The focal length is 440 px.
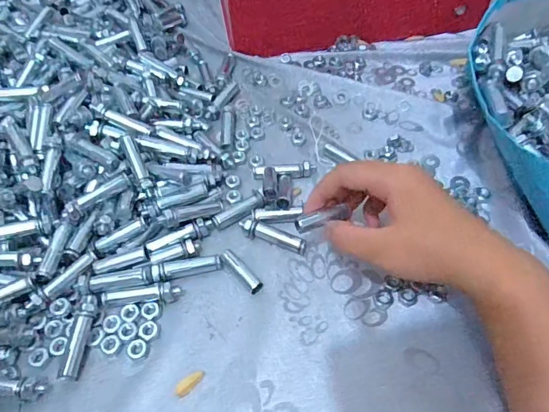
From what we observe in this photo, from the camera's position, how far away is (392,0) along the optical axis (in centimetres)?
48.8

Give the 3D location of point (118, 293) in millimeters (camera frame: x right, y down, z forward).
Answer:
(-113, 63, 317)

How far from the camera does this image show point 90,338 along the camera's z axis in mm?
298

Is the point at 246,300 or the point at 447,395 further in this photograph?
the point at 246,300

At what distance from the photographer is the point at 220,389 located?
0.284 m

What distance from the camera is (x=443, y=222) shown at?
259 millimetres

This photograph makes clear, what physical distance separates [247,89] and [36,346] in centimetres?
30.3

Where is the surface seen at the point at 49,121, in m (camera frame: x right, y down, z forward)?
(-0.189, -0.071, 0.368)

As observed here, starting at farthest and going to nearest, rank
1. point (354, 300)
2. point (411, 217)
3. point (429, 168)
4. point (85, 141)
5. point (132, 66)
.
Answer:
point (132, 66) → point (429, 168) → point (85, 141) → point (354, 300) → point (411, 217)

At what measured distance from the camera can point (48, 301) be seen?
308mm

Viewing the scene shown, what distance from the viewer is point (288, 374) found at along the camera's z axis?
0.291 meters

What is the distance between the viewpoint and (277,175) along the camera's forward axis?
377mm

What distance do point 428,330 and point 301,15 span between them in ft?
1.160

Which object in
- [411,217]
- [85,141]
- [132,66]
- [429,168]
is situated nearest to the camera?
[411,217]

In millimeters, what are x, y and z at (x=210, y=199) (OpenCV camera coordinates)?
(-52, -5, 360)

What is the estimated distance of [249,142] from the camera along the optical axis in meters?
0.413

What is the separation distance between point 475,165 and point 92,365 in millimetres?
347

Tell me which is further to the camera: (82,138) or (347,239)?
(82,138)

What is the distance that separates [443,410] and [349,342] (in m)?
0.070

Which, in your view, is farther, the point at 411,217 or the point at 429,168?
the point at 429,168

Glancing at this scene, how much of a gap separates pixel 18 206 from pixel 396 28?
43.0 centimetres

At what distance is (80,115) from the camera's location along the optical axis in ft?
1.214

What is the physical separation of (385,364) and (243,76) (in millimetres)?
320
